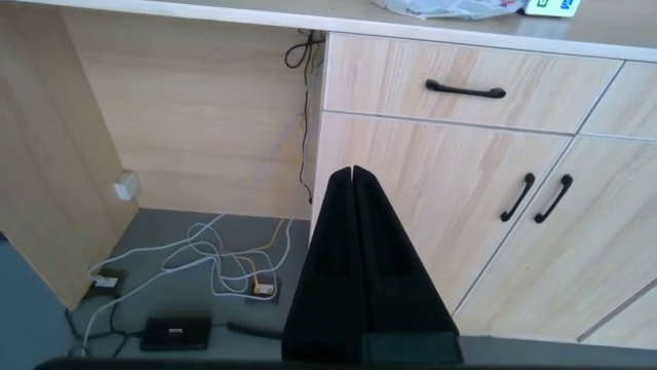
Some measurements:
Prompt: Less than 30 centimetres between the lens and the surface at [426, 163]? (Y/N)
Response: N

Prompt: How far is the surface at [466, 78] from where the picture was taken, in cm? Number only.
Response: 47.1

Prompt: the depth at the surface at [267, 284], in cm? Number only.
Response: 127.2

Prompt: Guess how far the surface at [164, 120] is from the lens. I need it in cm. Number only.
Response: 118.7

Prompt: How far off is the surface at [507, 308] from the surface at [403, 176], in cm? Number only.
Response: 66.5

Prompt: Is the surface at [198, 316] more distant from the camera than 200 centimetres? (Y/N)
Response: N

